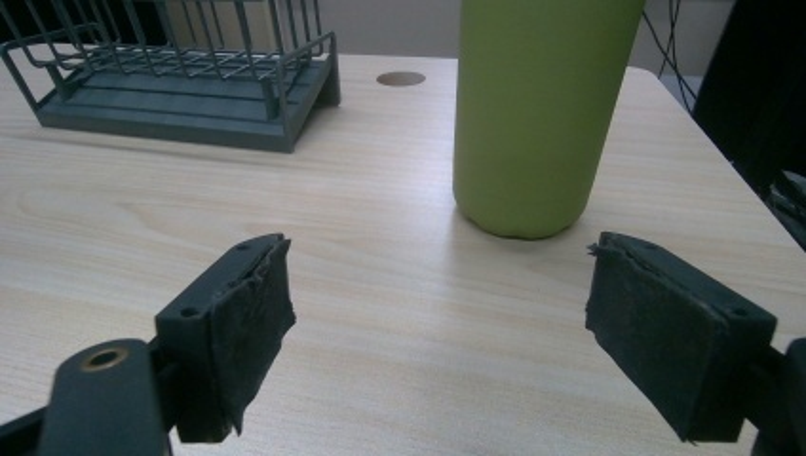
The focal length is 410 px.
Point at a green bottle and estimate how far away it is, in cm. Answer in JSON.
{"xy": [544, 48], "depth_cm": 15.1}
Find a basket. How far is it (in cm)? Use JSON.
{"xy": [208, 71], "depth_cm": 33.1}
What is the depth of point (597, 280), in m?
0.091
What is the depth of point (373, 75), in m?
0.430
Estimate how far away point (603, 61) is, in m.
0.156
